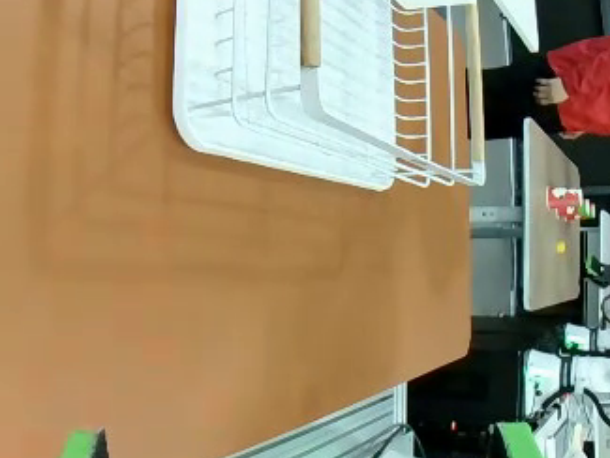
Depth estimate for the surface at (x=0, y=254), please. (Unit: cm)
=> 38.8 cm
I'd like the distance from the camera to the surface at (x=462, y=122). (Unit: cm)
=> 121.4 cm
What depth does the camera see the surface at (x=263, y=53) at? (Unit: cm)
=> 63.6 cm
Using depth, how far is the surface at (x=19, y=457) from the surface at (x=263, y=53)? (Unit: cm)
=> 42.3 cm
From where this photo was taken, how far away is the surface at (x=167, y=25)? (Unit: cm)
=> 52.9 cm
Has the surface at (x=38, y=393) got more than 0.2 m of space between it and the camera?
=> Yes
